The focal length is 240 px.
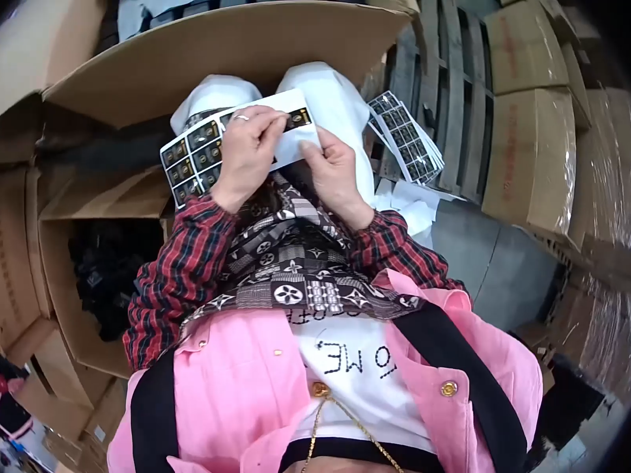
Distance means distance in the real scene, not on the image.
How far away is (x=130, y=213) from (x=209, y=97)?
39.8cm

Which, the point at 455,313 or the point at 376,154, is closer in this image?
the point at 455,313

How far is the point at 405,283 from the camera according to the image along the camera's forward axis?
229 millimetres

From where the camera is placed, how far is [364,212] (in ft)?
0.945

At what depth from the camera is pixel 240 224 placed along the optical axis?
33.8 cm

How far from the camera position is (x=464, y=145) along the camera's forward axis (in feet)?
2.393

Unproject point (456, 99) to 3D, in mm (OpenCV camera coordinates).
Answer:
(528, -506, 675)

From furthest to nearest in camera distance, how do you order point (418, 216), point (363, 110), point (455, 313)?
1. point (418, 216)
2. point (363, 110)
3. point (455, 313)

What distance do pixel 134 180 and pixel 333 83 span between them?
0.570m

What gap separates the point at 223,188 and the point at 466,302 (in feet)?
0.901

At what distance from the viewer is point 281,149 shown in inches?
11.27

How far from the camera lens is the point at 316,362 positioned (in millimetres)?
155

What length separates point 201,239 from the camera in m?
0.236

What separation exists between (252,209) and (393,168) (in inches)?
20.21

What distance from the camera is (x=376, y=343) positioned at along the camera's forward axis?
17.5 cm

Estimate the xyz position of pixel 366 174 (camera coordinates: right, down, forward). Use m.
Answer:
(0.081, -0.099, 0.375)

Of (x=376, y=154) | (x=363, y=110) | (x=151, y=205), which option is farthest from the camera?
(x=376, y=154)

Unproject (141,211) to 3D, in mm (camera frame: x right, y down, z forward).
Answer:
(-430, -68, 489)

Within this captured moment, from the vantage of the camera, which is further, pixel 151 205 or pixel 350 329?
pixel 151 205

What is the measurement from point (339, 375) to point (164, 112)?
52.0cm

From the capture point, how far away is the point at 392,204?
814mm

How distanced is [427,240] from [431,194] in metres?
0.178

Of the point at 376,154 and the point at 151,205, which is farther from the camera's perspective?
the point at 376,154
